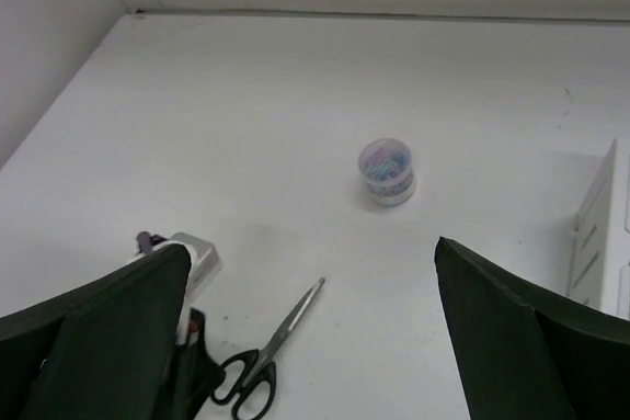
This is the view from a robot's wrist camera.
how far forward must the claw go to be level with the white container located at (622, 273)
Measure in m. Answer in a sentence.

Moving straight along its axis, the tool tip reaches the level of the white container located at (622, 273) after 0.057 meters.

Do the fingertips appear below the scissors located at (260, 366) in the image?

No.

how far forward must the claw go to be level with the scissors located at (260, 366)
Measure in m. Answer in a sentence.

Moving straight along its axis, the tool tip reaches the level of the scissors located at (260, 366) after 0.064 meters.

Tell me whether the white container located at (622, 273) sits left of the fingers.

No.

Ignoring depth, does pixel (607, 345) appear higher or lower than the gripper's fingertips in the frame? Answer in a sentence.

Pixel (607, 345) is lower in the frame.

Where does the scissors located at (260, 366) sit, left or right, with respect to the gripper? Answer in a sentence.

From the hand's current position, the scissors located at (260, 366) is to the left.

